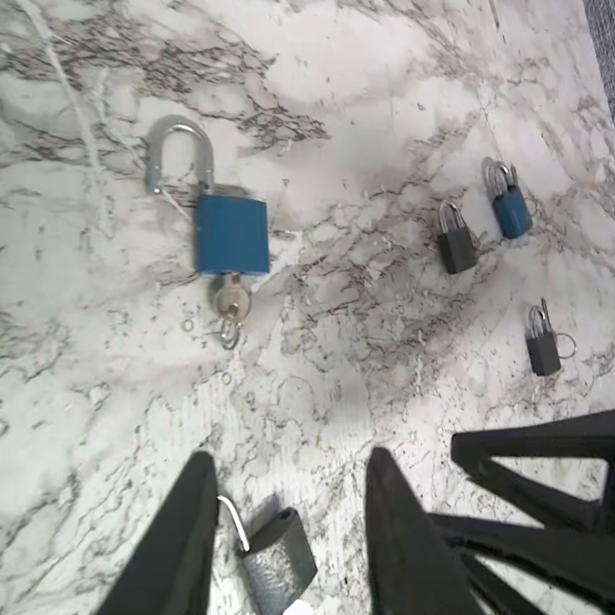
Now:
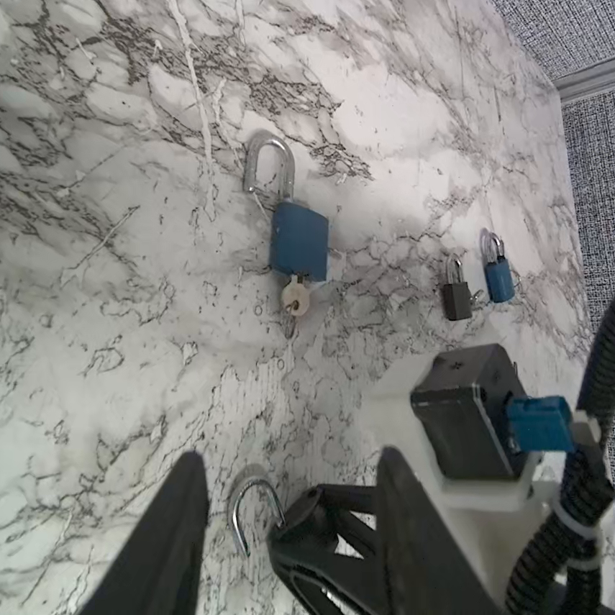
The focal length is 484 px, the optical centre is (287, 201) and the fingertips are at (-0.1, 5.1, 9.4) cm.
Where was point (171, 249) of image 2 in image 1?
[57, 285]
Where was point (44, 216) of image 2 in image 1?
out of view
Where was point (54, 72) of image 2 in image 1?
out of view
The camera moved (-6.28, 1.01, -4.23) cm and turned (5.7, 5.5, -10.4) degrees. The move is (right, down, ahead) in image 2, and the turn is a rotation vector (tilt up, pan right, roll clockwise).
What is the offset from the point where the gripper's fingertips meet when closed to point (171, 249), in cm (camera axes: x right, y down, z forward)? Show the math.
Same point in image 1: (57, 285)
Lens distortion: small
With the camera's turn undone = (57, 285) rotated by (-5.7, -5.5, 10.4) degrees = (-25, 290)
Parallax in x = -25 − 171 = -196 px
Pixels from centre = -25 − 287 = -312 px
Depth = (focal length × move right − pixels from centre × move ahead) ÷ parallax = (484 × (-6.28) − (-312) × (-4.23)) ÷ (-196) = (-3039.52 − 1319.76) ÷ (-196) = -4359.28 ÷ (-196) = 22.2 cm
Right of the camera = (x − centre x) × depth ÷ focal length = (171 − 287) × 22.2 ÷ 484 = -5.3 cm
Down from the camera = (y − centre y) × depth ÷ focal length = (249 − 201) × 22.2 ÷ 484 = 2.2 cm
Offset = (right, down, depth) − fingertips = (-5.3, 2.2, 22.2) − (-0.1, 5.1, 9.4) = (-5.2, -2.9, 12.8) cm
If I closed now, would that point be between the fingertips? no
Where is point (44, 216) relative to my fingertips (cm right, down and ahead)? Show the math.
Same point in image 1: out of view, so can't triangulate
Estimated depth ≈ 18.6 cm
Right of the camera = (x − centre x) × depth ÷ focal length = (44 − 287) × 18.6 ÷ 484 = -9.3 cm
Down from the camera = (y − centre y) × depth ÷ focal length = (216 − 201) × 18.6 ÷ 484 = 0.6 cm
Offset = (right, down, depth) − fingertips = (-9.3, 0.6, 18.6) − (-0.1, 5.1, 9.4) = (-9.2, -4.5, 9.2) cm
If I closed now, would that point be between the fingertips? no
